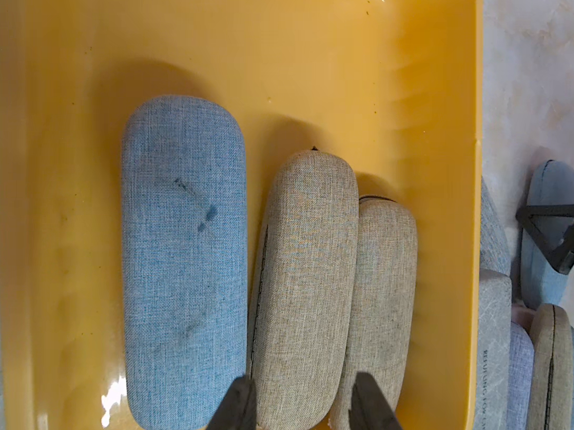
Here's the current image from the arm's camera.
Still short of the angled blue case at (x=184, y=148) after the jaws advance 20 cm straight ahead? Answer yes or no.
no
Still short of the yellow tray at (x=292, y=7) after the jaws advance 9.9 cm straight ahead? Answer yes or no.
yes
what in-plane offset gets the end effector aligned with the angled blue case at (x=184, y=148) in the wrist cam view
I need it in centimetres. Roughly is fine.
left: 5 cm, up: 3 cm
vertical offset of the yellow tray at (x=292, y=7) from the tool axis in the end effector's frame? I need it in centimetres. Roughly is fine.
up: 9 cm
